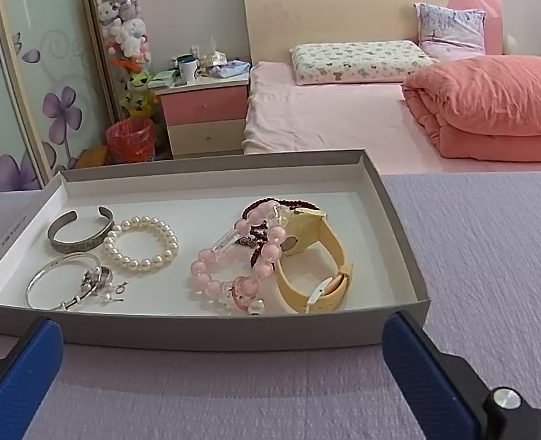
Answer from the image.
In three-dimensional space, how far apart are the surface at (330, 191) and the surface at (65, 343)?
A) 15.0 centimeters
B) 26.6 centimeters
B
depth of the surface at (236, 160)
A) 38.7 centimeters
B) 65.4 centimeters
A
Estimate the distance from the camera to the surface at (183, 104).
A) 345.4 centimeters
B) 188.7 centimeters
B
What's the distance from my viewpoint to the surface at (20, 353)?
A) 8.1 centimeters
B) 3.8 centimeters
A
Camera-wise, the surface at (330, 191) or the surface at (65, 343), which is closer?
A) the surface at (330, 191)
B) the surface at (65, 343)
B
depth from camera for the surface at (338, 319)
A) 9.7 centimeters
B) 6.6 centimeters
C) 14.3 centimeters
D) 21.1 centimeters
D
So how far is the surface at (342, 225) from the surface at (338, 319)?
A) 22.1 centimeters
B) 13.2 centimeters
B
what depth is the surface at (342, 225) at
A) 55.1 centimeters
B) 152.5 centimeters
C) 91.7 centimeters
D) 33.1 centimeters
D
